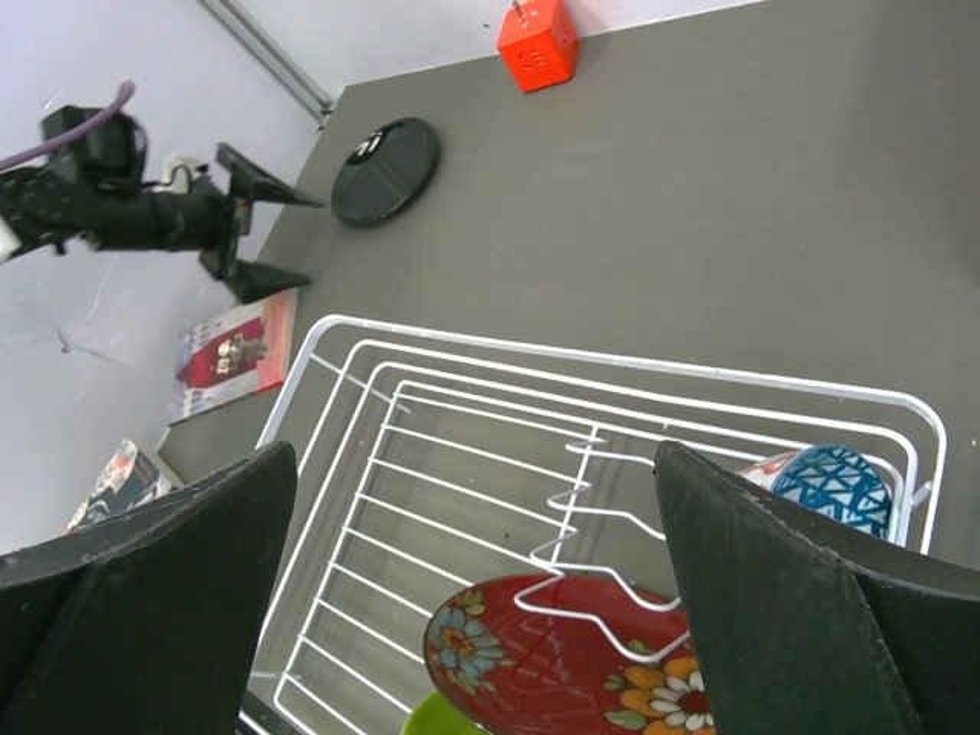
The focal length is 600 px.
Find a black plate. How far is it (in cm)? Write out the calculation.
Pixel: (386, 169)
Endpoints: (339, 220), (431, 128)
Size in pixels = √((431 − 339)² + (220 − 128)²) = 130 px
Actual size ≈ 14.8 cm
Distance from the camera = focal length × actual size ÷ size in pixels = 600 × 14.8 ÷ 130 = 68.3 cm
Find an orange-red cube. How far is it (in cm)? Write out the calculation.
Pixel: (536, 42)
Endpoints: (496, 46), (578, 46)
Size in pixels = 578 − 496 = 82 px
Actual size ≈ 8.5 cm
Distance from the camera = focal length × actual size ÷ size in pixels = 600 × 8.5 ÷ 82 = 62.2 cm
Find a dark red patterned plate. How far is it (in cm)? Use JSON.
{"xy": [582, 659], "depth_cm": 31.1}
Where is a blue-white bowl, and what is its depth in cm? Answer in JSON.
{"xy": [829, 483], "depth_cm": 27.6}
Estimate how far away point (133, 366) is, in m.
0.77
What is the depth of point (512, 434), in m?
0.47
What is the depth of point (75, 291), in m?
0.70
